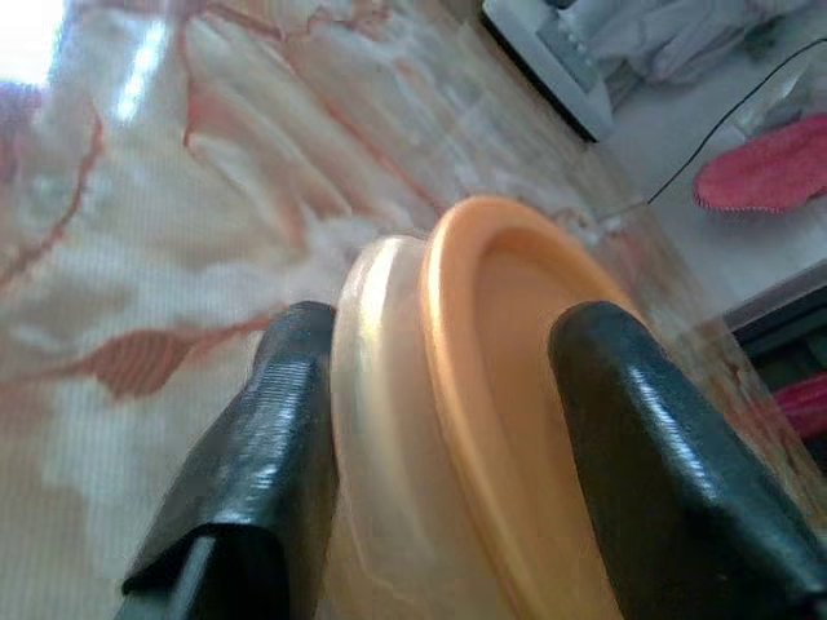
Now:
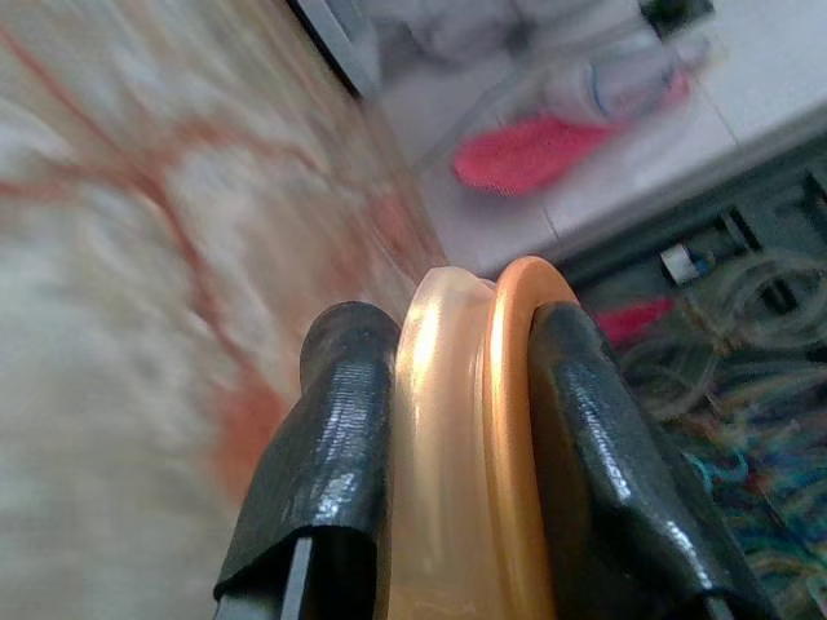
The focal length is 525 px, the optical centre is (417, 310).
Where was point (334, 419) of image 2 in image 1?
on the gripper
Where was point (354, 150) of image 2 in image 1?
[599, 195]
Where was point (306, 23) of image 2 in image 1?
[539, 84]
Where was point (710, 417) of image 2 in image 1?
out of view
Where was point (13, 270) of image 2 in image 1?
hidden
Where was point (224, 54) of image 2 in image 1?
[494, 136]
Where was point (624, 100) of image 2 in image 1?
out of view
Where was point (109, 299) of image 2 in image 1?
hidden
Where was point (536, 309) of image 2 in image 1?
on the gripper
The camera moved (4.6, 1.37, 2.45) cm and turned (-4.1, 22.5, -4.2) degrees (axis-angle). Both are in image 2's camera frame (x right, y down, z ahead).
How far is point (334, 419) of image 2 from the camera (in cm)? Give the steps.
In image 1: it moves with the camera, so can't triangulate
Estimated depth ≈ 6.4 cm
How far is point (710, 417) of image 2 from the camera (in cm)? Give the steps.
In image 1: out of view, so can't triangulate
Estimated depth ≈ 76.8 cm
